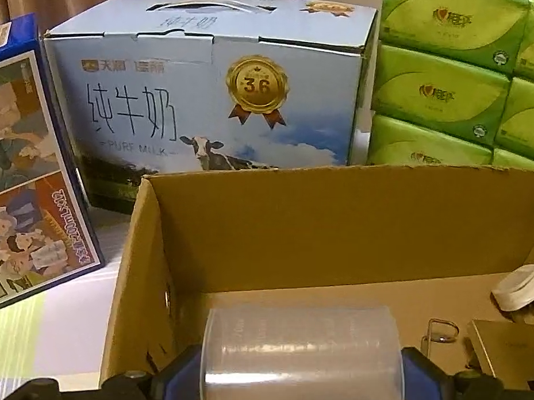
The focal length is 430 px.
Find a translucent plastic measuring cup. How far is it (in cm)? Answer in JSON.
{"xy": [301, 366], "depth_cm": 13.6}
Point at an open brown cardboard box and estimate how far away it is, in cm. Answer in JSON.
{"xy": [350, 208], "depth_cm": 30.0}
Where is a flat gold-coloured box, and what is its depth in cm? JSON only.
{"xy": [511, 352], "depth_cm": 30.1}
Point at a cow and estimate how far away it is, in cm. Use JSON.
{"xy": [204, 153], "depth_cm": 33.8}
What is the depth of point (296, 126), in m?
0.30
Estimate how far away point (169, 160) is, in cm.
35.3
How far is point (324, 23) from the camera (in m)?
0.28
